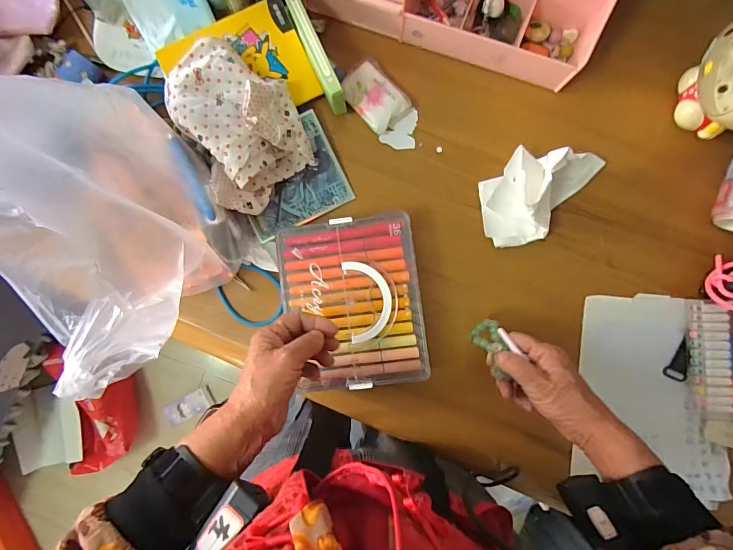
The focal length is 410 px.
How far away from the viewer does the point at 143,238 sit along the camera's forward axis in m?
0.471

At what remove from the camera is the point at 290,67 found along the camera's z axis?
52.2 cm

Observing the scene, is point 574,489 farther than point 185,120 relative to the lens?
No

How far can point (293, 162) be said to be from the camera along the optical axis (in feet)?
1.746

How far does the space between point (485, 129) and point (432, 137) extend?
6.7 cm

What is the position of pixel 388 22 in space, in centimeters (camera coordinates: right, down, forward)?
(2.5, -31.5, 51.7)

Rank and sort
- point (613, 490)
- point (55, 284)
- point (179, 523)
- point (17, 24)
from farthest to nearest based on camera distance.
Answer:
point (17, 24) → point (55, 284) → point (613, 490) → point (179, 523)

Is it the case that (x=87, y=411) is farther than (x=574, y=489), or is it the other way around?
(x=87, y=411)

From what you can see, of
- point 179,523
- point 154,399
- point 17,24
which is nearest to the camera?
point 179,523

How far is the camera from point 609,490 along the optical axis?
0.391m

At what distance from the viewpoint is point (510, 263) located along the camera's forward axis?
54.5cm

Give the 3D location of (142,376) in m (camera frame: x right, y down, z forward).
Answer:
(-0.756, 0.342, 1.323)

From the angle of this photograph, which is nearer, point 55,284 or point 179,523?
point 179,523

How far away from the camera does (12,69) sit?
0.511 metres

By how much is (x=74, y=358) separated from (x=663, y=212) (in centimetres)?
67.8

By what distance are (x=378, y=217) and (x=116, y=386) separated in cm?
107.8

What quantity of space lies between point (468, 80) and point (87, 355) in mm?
532

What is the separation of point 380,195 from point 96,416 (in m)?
1.108

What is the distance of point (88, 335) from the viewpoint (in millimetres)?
335

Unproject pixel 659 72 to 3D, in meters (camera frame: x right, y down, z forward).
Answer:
(0.360, -0.252, 0.545)

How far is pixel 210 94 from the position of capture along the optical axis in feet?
1.542

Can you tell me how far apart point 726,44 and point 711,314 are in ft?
0.987

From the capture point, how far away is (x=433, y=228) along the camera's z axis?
1.806 feet
